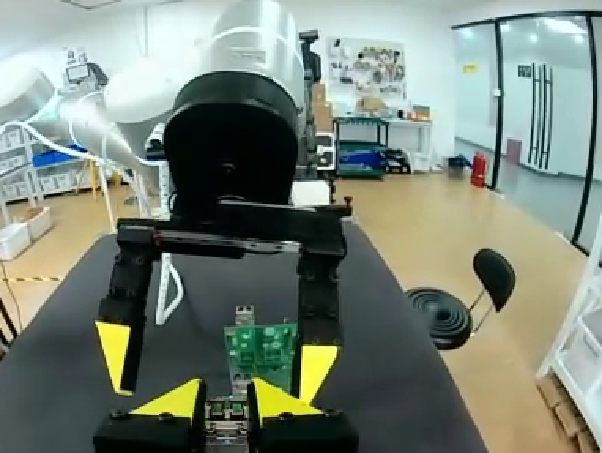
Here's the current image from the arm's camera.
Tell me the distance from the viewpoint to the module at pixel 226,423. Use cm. 10.1 cm.
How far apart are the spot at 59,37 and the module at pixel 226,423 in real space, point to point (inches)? It comes to 201.5 in.
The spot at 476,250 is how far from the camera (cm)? Its depth is about 238.5 cm.
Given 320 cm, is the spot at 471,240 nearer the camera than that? Yep.
